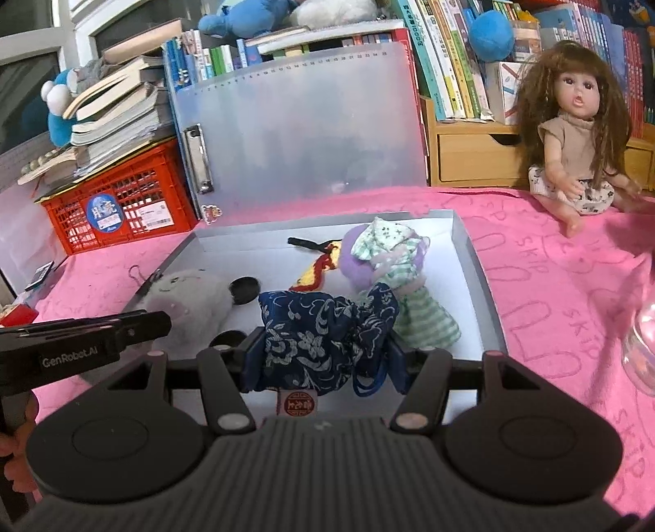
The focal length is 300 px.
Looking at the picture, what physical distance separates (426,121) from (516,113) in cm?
14.1

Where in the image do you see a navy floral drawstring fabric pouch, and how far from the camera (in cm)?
[323,331], 13.0 cm

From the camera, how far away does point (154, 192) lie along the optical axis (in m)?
0.423

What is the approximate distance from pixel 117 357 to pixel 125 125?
390mm

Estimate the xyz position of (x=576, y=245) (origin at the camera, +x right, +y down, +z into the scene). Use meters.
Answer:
(0.272, -0.017, 0.246)

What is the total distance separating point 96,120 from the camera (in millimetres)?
351

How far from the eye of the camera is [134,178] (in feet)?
1.352

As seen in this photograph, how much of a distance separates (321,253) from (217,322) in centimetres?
12.3

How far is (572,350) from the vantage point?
0.159 meters

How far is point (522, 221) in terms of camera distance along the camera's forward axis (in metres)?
0.299

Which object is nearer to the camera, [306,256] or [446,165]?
[306,256]

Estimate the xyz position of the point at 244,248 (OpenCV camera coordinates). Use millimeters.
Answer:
(-91, -14, 339)

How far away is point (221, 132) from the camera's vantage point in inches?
14.88

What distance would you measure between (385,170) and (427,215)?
12.8cm

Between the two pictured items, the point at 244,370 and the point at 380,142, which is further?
the point at 380,142

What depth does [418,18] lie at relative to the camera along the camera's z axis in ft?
1.069

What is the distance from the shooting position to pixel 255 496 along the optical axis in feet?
0.119

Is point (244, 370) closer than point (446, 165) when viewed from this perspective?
Yes
